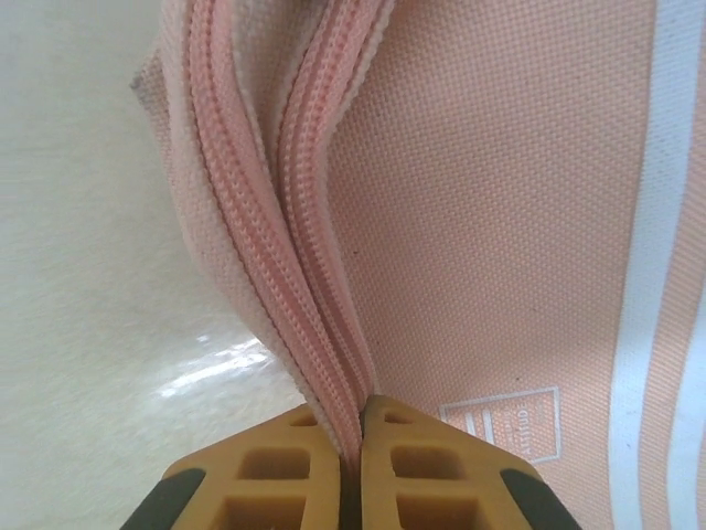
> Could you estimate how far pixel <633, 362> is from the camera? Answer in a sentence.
Pixel <633, 362> has a depth from the camera of 0.106 meters.
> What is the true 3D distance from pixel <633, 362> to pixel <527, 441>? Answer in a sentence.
The direct distance between pixel <633, 362> and pixel <527, 441> works out to 0.033 meters.
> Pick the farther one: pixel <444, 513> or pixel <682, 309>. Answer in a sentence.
Out of pixel <444, 513> and pixel <682, 309>, the one further from the camera is pixel <682, 309>.
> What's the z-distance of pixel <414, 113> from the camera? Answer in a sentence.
The photo places pixel <414, 113> at a depth of 0.084 meters.
